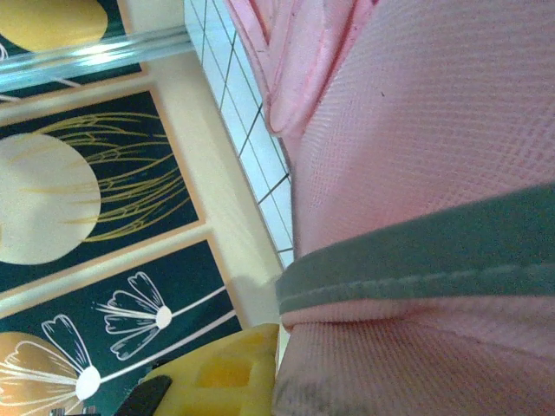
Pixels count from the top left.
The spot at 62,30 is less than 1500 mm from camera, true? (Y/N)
Y.
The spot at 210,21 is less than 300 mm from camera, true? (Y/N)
N.
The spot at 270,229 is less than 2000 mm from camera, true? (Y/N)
Y.
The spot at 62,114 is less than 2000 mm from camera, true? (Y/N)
Y.
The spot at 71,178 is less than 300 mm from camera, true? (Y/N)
N.
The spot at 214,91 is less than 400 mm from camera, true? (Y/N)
N.
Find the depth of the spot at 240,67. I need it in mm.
484 mm.
